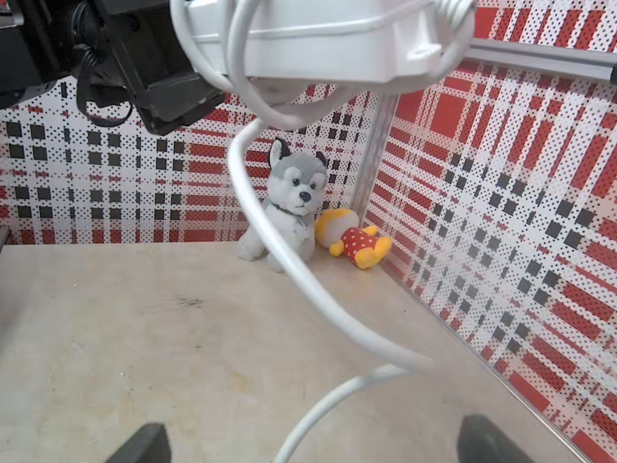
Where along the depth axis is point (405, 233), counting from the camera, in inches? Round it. around 33 inches
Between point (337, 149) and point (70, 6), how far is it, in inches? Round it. around 26 inches
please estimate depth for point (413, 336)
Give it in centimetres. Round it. around 64 centimetres
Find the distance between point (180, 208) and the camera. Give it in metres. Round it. around 0.76 metres
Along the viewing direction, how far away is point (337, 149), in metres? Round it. around 0.87 metres
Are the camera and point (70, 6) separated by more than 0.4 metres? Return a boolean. false
